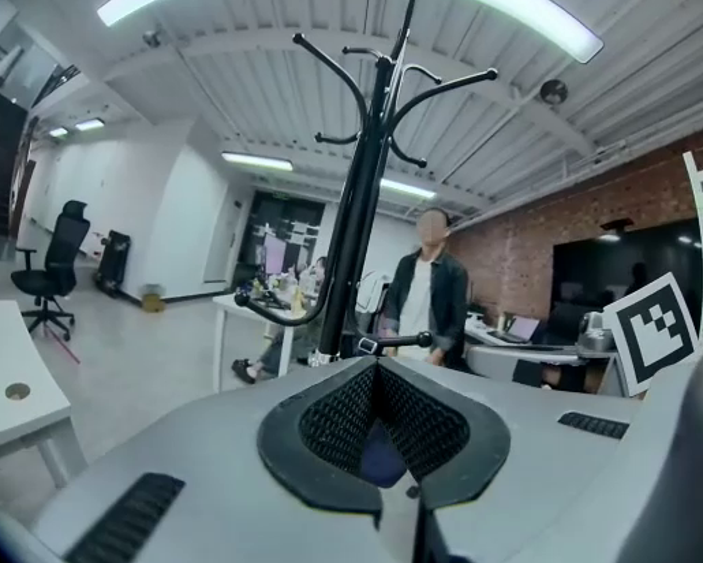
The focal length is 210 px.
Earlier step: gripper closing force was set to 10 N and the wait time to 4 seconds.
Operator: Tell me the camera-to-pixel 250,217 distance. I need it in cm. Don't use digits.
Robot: Four hundred seventy-one centimetres.
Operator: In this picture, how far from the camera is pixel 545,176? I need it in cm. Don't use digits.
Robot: One hundred eighty-seven centimetres.
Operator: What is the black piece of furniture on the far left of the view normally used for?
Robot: It is normally used for sitting on, usually at a desk.
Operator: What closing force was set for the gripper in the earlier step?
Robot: The closing force was set to 10 N.
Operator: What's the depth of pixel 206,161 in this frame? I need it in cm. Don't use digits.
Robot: Two hundred eighty-seven centimetres.
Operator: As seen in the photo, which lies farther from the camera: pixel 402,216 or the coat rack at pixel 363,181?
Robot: Pixel 402,216.
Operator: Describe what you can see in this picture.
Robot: Seen past a grey and black gripper, an open office has a black stand with curved hooks in front of a standing person in a dark jacket, with desks, an office chair and a brick wall around.
